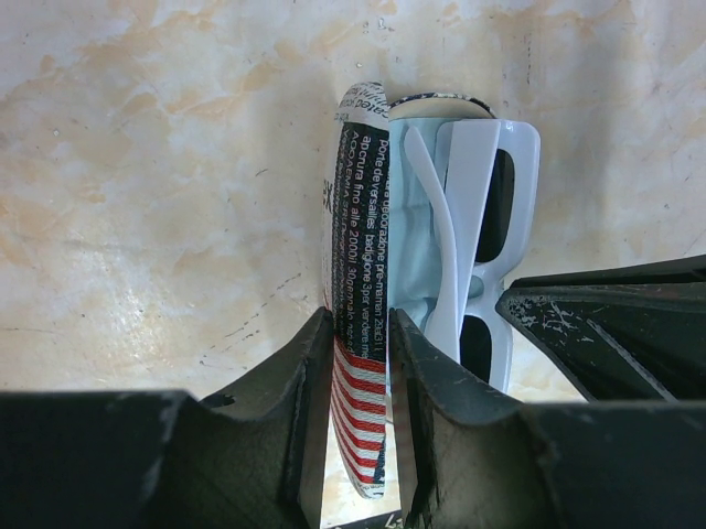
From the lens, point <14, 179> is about 0.179 m away.
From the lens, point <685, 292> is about 0.130 m away.
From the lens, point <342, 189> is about 0.130 m away.
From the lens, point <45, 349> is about 0.202 m away.
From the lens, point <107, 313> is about 0.201 m away.
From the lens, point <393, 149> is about 0.172 m away.
